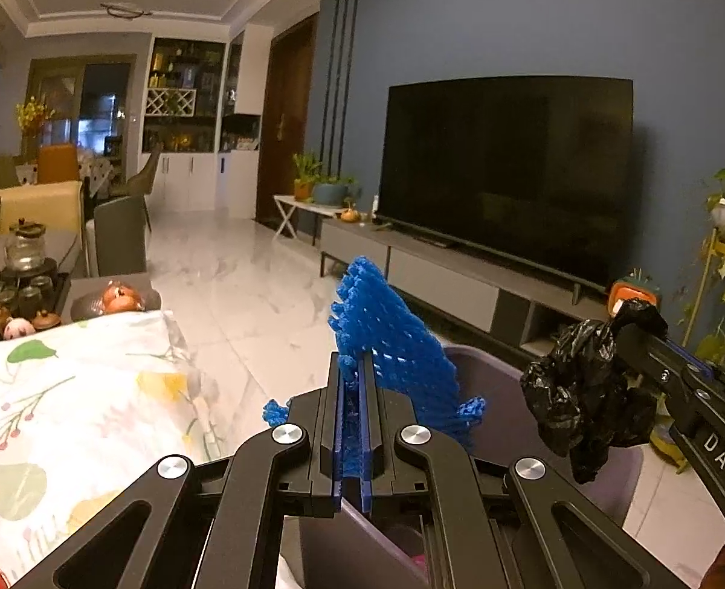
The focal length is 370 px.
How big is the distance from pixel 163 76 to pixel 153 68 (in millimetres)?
185

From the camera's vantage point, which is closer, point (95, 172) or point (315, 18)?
point (95, 172)

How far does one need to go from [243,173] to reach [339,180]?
2.029 metres

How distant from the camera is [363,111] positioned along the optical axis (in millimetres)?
2476

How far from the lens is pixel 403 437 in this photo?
81 millimetres

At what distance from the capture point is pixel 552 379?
0.165 meters

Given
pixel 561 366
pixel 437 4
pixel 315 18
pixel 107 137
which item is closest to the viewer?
pixel 561 366

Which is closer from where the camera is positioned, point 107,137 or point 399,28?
point 399,28

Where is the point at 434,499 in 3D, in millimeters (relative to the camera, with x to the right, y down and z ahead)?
(14, 40, 63)

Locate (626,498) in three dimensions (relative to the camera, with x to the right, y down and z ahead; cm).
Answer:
(19.4, 15.3, 18.8)

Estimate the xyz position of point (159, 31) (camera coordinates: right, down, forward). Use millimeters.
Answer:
(-2564, -3284, 3239)

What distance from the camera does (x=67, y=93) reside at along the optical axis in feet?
9.745

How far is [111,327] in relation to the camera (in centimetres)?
38.5

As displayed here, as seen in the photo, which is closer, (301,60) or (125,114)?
(301,60)

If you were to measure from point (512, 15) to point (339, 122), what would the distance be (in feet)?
5.457

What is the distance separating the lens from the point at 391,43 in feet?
6.941

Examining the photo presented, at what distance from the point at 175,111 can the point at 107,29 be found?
61.79 inches

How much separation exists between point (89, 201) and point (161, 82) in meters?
2.285

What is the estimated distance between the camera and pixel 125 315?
0.419 m

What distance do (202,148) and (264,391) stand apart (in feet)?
13.586

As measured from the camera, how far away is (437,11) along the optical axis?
5.690 feet

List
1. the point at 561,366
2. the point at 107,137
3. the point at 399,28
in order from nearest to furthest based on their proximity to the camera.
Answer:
the point at 561,366
the point at 399,28
the point at 107,137

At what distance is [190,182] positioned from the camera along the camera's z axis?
168.49 inches
